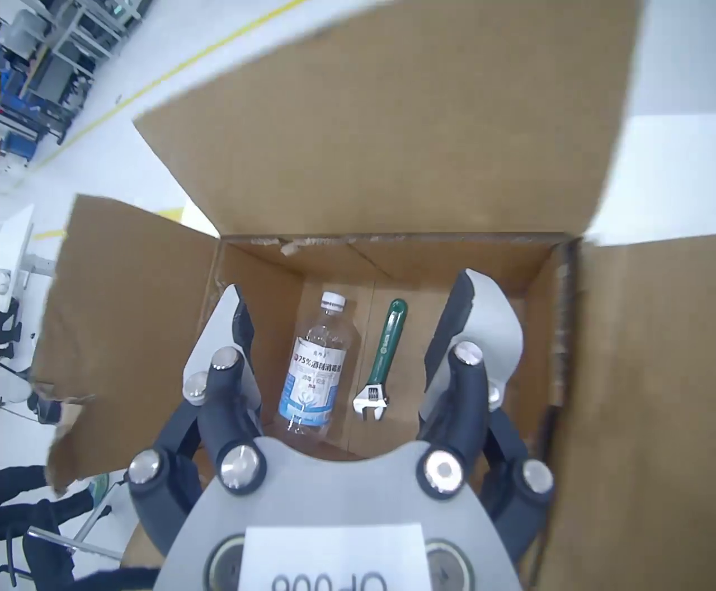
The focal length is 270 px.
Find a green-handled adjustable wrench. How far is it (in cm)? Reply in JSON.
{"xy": [380, 357], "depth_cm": 33.1}
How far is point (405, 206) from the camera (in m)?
0.171
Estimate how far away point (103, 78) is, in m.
3.036
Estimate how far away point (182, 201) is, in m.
1.703
